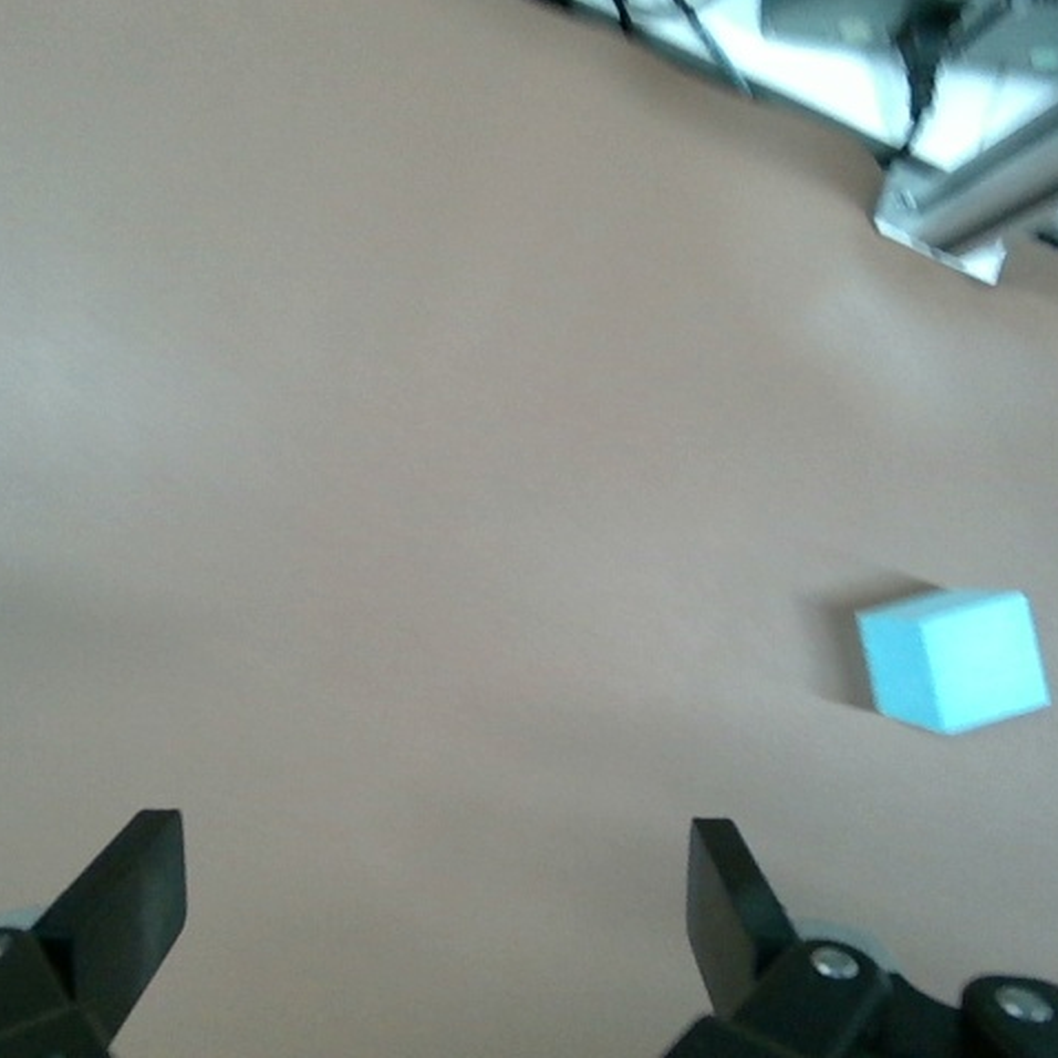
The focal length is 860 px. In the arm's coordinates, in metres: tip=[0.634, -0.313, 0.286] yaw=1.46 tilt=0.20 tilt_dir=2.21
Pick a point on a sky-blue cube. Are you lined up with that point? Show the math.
Sky-blue cube: at (955, 660)
Where the gripper would land: (393, 684)
Offset right in the picture ≈ 0.276 m
Offset up in the picture ≈ 0.008 m
Picture right, in the arm's axes = (cos(yaw), sin(yaw)) = (cos(1.46), sin(1.46)) = (0.111, 0.994)
Picture up, in the arm's axes = (-sin(yaw), cos(yaw)) = (-0.994, 0.111)
Move = offset right × picture right + offset up × picture up = 0.276 × (0.111, 0.994) + 0.008 × (-0.994, 0.111) = (0.023, 0.275) m
Goal = tip + move = (0.634, -0.313) + (0.023, 0.275) = (0.657, -0.038) m
Length of the move = √(0.023² + 0.275²) = 0.276 m
Lined up (within 0.02 m)? 0.276 ≥ 0.02, so no
